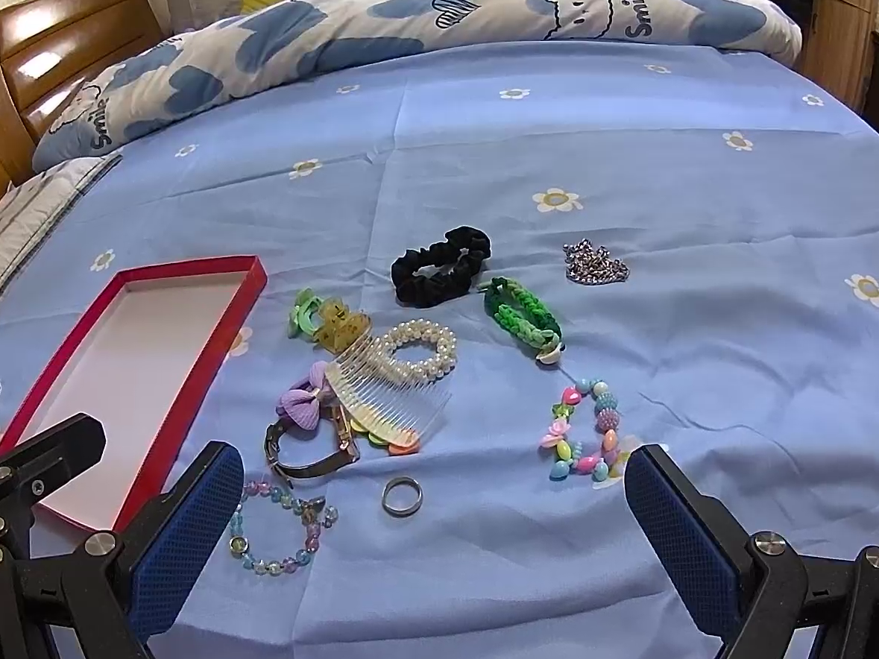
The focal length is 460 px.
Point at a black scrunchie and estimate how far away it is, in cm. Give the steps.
Position in the image: (464, 250)
Edge pixels: (395, 291), (489, 247)
Size in pixels = sqrt((489 - 395)^2 + (291 - 247)^2) = 104 px
True size: about 8.6 cm
Depth = focal length * true size / size in pixels = 460 * 8.6 / 104 = 38.0 cm
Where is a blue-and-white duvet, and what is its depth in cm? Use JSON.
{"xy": [813, 328], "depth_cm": 26.7}
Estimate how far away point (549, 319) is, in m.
0.319
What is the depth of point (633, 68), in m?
0.708
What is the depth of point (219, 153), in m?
0.686
